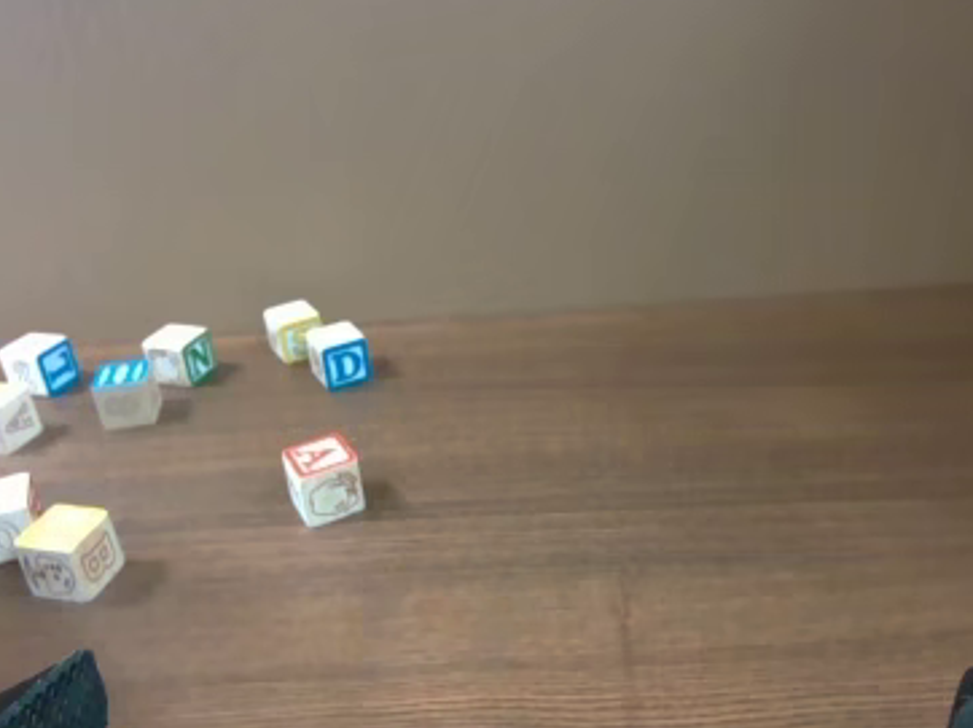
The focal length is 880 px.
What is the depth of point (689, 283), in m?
0.639
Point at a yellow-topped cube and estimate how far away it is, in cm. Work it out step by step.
Pixel: (68, 549)
Edge pixels: (51, 505), (87, 601)
Apparent span = sqrt((87 - 51)^2 + (601 - 505)^2) = 103 px
Physical span ≈ 4.7 cm
Distance from the camera = focal length * physical span / apparent span = 880 * 4.7 / 103 = 40.2 cm
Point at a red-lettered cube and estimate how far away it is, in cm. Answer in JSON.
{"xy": [323, 476], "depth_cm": 41.9}
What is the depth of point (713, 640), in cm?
34.8
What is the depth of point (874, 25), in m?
0.558
